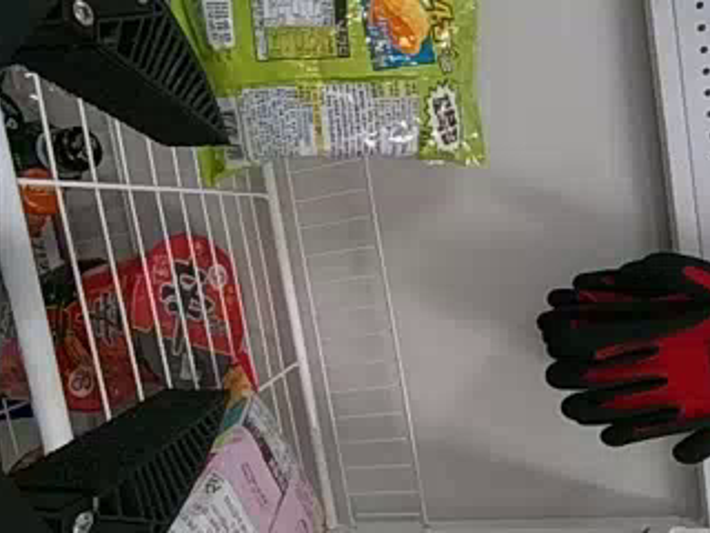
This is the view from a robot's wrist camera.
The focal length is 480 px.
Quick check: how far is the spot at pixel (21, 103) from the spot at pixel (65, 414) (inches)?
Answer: about 14.2 in
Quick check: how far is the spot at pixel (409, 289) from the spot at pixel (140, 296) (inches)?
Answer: about 8.9 in
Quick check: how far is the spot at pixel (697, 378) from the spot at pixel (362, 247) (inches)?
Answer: about 11.3 in
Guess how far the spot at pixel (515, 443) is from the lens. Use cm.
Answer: about 43.9 cm
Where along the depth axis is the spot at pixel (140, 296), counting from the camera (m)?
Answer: about 0.390 m
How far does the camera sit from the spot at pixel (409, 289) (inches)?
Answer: about 17.7 in
